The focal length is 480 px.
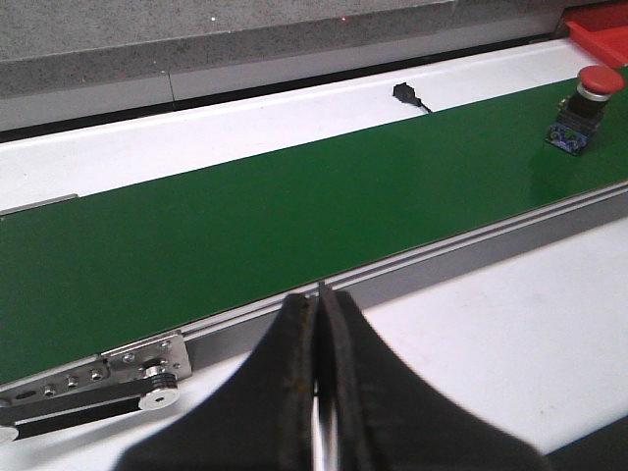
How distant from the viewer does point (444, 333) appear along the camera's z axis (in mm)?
410

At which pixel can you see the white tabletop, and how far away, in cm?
(509, 324), 41.7 cm

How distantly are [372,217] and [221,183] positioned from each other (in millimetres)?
135

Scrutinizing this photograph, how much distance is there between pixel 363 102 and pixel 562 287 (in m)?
0.320

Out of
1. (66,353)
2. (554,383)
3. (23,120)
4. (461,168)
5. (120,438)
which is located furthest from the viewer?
(23,120)

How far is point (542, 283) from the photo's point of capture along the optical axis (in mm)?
447

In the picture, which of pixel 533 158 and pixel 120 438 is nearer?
pixel 120 438

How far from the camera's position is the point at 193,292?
34.9cm

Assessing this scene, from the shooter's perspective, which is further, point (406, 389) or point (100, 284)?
point (100, 284)

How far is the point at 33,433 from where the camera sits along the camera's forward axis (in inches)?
11.96

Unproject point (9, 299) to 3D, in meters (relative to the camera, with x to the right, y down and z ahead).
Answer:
(-0.213, 0.060, 0.338)

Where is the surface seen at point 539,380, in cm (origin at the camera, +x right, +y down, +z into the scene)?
(17.8, 13.2, 38.5)

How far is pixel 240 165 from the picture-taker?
0.437 meters

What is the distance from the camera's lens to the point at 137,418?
356mm

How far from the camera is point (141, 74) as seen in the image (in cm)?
54.2

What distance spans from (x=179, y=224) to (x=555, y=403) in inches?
12.82

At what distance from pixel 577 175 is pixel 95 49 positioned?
489mm

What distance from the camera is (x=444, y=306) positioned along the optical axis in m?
0.426
